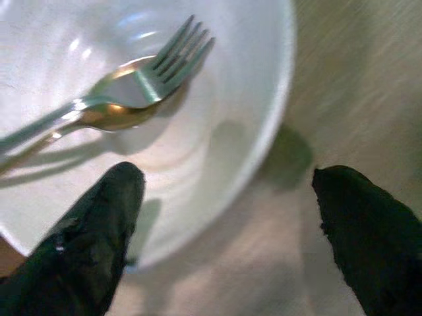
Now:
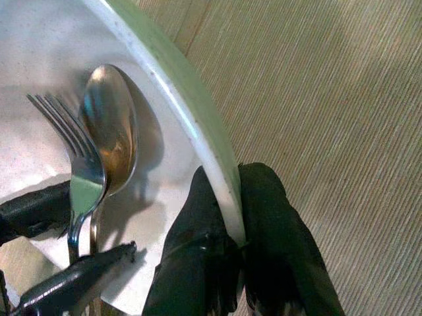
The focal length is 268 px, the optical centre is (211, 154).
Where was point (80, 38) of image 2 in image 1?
out of view
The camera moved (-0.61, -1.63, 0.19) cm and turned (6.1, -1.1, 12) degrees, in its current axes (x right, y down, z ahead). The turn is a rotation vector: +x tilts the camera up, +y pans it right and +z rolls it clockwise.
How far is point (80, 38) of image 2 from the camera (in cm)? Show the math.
Same point in image 1: out of view, so can't triangulate
Depth ≈ 11.1 cm
